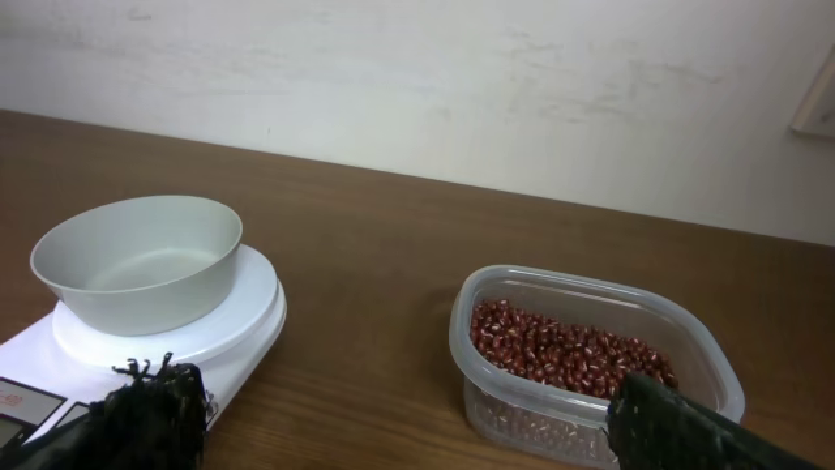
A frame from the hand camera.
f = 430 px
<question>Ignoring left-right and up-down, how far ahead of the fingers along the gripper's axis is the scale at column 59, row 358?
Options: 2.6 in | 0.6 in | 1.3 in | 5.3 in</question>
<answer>5.3 in</answer>
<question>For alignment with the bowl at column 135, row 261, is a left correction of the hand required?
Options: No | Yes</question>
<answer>Yes</answer>
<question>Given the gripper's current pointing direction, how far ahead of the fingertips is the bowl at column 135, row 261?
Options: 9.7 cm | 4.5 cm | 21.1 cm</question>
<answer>21.1 cm</answer>
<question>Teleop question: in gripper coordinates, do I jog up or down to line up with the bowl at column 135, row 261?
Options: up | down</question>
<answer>down</answer>
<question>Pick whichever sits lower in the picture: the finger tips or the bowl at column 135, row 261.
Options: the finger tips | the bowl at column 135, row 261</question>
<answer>the finger tips</answer>
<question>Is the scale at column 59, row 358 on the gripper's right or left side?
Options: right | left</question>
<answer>left</answer>
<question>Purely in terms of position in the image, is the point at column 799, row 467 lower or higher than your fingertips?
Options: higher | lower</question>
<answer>lower</answer>
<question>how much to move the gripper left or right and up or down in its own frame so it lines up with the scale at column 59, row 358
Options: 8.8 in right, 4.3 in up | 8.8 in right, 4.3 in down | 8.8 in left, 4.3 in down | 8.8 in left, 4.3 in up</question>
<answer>8.8 in left, 4.3 in down</answer>
